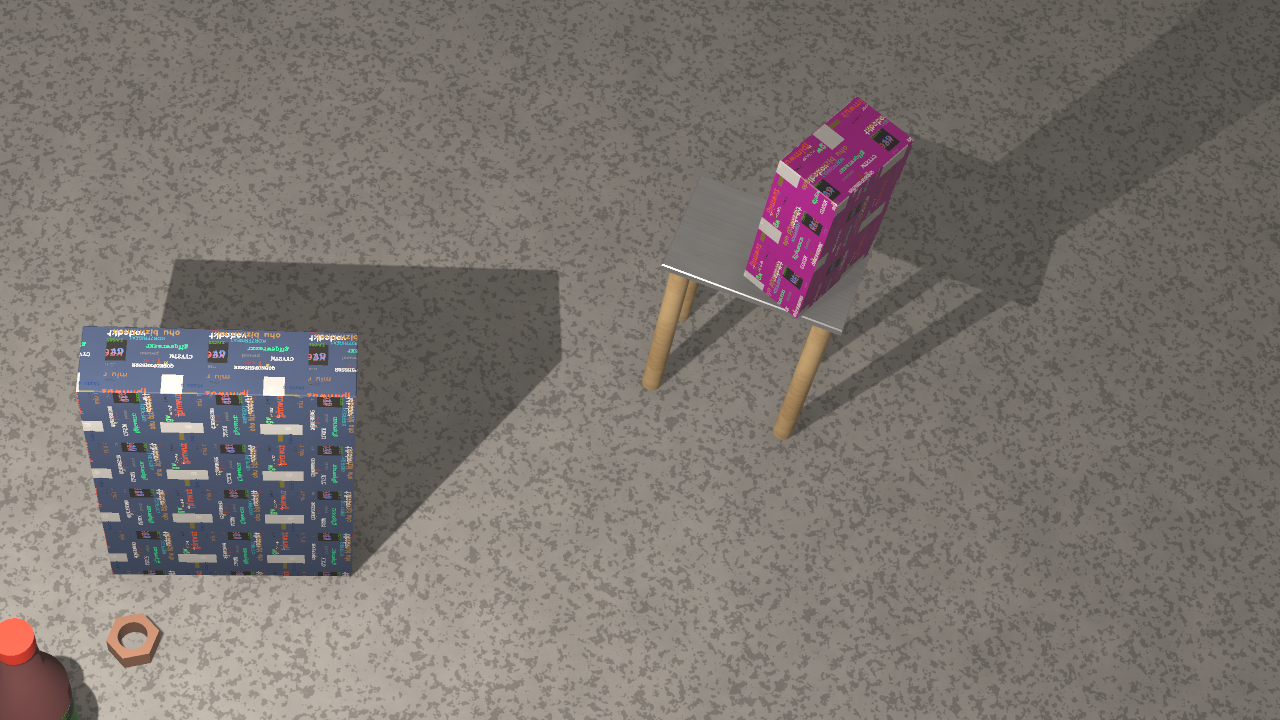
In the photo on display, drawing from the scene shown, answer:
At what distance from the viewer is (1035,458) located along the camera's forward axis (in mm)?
1940

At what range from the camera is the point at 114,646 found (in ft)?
5.544

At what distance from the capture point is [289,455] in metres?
1.584

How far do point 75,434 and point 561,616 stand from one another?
47.4 cm

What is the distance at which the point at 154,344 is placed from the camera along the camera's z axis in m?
1.514

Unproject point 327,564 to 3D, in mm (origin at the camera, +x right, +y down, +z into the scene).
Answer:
(-275, 180, 1752)

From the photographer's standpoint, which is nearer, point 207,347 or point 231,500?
point 207,347

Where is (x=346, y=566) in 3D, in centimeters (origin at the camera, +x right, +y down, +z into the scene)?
(-25.9, 18.2, 175.8)

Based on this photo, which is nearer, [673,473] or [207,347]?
[207,347]

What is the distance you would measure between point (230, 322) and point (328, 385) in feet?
1.367

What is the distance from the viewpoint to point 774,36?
218.6 cm

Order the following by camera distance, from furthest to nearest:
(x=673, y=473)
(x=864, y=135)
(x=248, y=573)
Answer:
1. (x=673, y=473)
2. (x=248, y=573)
3. (x=864, y=135)

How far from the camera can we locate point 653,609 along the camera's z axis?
179.9 cm

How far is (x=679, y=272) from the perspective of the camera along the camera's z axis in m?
1.751

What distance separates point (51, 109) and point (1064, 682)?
1.137 m

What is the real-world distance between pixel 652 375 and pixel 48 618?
0.591 metres

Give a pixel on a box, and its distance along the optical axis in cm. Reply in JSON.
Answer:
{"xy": [221, 448], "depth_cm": 156.8}

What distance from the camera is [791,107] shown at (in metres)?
2.135
